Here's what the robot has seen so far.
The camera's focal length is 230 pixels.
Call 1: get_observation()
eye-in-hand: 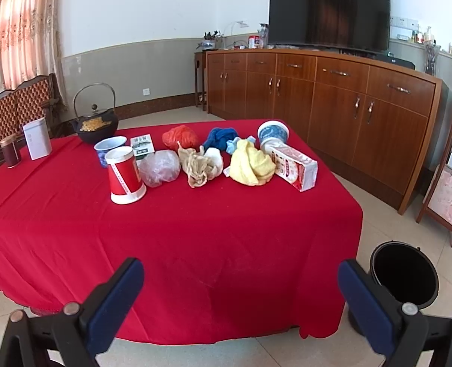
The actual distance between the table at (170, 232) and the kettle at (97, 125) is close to 48.1 cm.
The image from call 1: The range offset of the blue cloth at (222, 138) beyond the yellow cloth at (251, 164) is 14.4 cm.
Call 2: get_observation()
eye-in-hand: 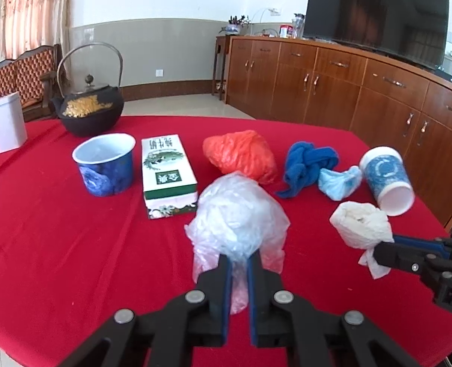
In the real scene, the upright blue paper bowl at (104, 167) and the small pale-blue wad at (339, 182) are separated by 26.9 cm, point to point.
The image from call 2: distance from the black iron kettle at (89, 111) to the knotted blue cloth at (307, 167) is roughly 38.3 cm
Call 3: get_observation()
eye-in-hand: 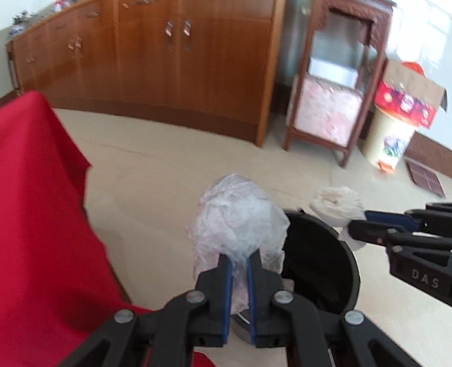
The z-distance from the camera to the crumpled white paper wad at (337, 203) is 18.5 cm.
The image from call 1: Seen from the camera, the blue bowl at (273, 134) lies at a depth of 47.2 cm.
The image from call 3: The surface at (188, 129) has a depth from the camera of 111.8 cm.
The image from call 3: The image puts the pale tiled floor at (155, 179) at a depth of 83.0 cm.
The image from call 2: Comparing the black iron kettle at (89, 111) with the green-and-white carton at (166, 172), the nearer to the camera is the green-and-white carton.
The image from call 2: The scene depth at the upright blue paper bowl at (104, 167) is 22.6 cm.
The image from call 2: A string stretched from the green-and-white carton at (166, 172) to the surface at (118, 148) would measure 10.6 cm.
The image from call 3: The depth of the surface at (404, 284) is 51.8 cm.
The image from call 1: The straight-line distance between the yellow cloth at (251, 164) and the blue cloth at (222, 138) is 17.0 cm.
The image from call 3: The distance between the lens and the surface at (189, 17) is 74.5 cm.
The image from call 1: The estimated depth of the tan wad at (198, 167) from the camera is 38.4 cm.
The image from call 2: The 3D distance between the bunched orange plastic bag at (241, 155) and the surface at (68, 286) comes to 21.9 cm.
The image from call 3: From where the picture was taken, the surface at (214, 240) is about 10.9 cm away.
